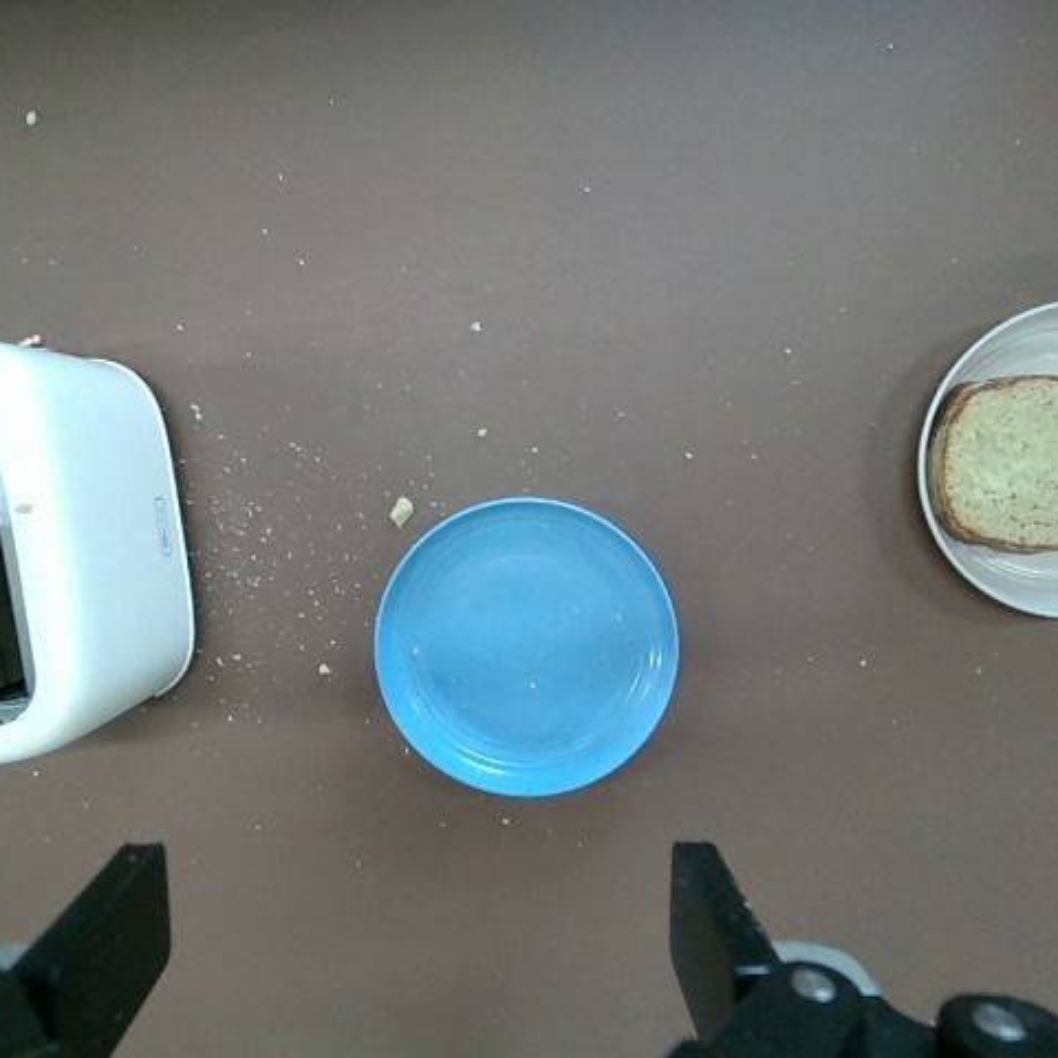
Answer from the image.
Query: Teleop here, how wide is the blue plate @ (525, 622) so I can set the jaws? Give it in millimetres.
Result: I'd estimate 197 millimetres.
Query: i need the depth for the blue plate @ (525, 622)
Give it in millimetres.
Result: I'd estimate 571 millimetres.
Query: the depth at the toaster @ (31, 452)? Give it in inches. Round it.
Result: 17 inches, roughly.
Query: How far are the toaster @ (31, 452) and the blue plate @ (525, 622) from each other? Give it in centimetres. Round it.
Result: About 31 centimetres apart.
